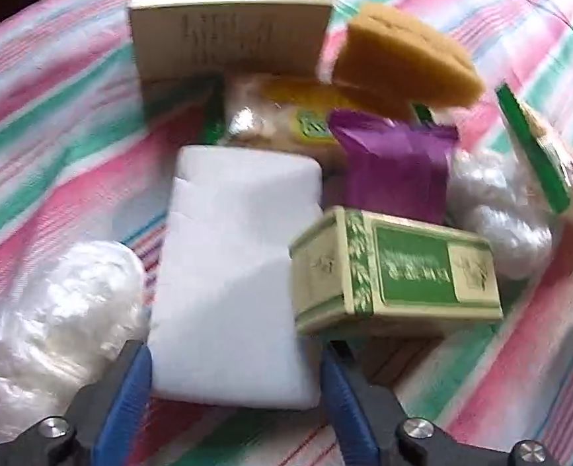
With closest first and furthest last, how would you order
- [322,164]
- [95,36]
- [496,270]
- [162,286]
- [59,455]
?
1. [59,455]
2. [162,286]
3. [496,270]
4. [322,164]
5. [95,36]

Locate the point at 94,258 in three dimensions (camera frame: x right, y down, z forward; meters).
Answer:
(-0.058, 0.008, 0.114)

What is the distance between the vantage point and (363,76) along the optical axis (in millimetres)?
181

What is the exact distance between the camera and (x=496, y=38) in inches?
10.71

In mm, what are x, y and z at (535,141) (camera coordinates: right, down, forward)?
(102, -37, 140)

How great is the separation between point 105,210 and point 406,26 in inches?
6.77

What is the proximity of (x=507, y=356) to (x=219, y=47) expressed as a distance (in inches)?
7.71

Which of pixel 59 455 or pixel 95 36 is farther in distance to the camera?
pixel 95 36

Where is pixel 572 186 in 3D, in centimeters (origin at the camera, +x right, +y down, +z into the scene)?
(12.3, -2.0, 14.2)

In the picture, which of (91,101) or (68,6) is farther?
(68,6)

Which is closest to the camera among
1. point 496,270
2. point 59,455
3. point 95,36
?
point 59,455

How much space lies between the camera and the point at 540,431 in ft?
0.451

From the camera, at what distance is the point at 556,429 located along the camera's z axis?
138 mm

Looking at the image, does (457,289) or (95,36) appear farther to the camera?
(95,36)

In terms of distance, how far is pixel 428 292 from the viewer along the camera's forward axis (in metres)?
0.121

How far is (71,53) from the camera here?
0.655 ft

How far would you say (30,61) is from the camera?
0.194 m

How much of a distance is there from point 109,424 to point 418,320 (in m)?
0.092

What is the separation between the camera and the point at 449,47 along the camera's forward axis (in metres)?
0.186

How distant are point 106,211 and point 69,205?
0.058 ft

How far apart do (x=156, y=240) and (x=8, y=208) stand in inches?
2.89

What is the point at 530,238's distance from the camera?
0.141m

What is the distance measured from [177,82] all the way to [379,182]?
121 millimetres
